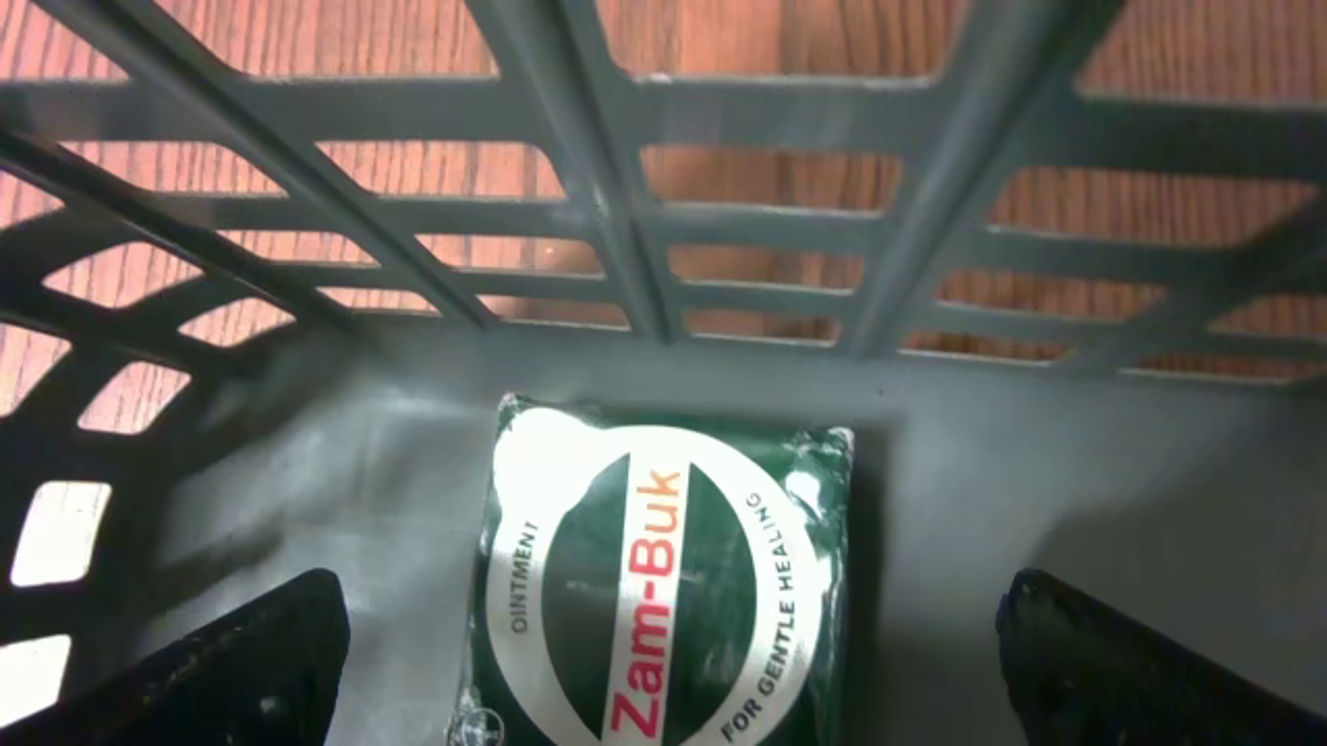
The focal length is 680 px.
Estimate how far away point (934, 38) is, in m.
0.171
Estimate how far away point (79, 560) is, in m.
0.126
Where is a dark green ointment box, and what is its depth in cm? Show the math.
Location: (656, 601)
Edges: (475, 568), (843, 602)
Size in pixels = √((843 − 475)² + (602 − 568)²) = 370 px
Real size ≈ 6.1 cm
Distance from the camera = focal length × real size ÷ size in pixels = 680 × 6.1 ÷ 370 = 11.2 cm
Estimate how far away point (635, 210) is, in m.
0.078
